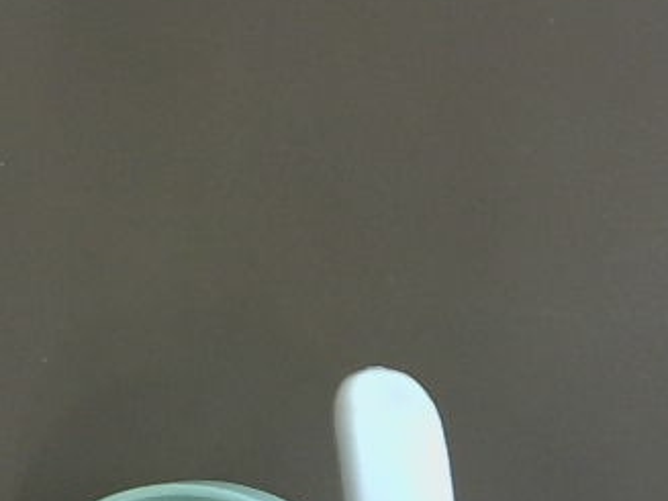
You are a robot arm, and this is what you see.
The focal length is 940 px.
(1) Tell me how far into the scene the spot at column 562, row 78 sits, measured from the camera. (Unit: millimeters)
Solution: 314 mm
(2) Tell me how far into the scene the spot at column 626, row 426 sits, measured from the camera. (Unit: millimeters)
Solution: 313 mm
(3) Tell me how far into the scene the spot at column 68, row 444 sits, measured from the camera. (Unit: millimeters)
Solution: 353 mm
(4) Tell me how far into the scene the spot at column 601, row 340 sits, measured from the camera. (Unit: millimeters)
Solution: 314 mm
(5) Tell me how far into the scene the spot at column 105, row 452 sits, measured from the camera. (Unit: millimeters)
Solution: 350 mm
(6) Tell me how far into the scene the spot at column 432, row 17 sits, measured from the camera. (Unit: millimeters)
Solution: 322 mm
